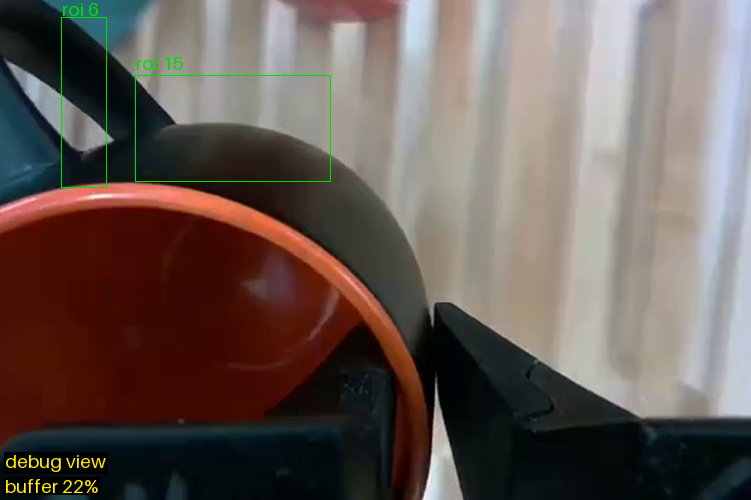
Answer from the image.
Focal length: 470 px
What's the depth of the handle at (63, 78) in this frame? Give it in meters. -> 0.09 meters
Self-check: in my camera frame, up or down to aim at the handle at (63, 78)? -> up
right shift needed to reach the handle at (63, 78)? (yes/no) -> no
